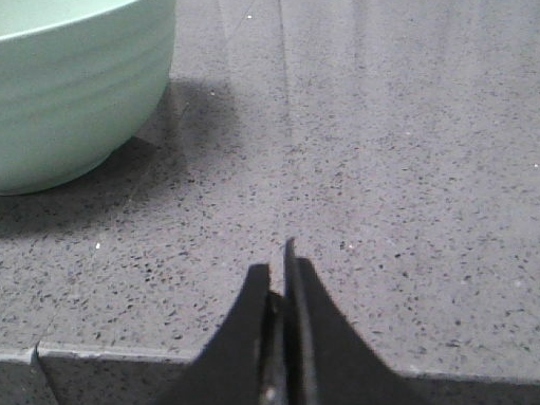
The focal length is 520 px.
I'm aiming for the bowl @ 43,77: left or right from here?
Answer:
Left
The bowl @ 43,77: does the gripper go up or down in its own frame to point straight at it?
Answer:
Up
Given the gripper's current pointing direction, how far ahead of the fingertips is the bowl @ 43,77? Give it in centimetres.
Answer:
11.1 centimetres
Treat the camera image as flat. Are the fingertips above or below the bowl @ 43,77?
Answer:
Below
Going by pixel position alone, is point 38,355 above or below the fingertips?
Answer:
Below
